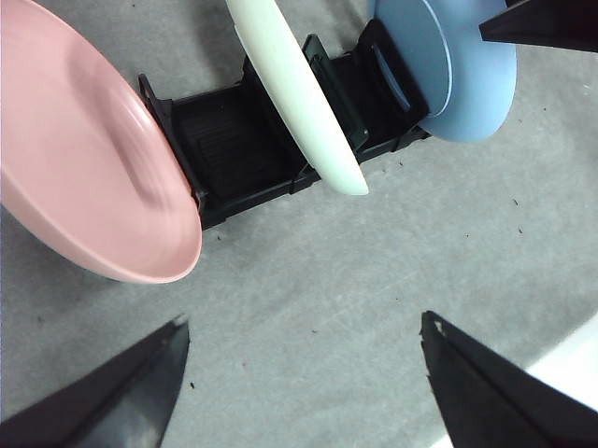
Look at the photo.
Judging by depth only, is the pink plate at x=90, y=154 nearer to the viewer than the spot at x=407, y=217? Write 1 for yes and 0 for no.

1

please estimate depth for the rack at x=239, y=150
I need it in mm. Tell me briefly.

About 405 millimeters.

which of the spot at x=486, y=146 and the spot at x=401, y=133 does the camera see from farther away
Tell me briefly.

The spot at x=486, y=146, it's more distant.

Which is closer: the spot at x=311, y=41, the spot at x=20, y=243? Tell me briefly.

The spot at x=20, y=243.

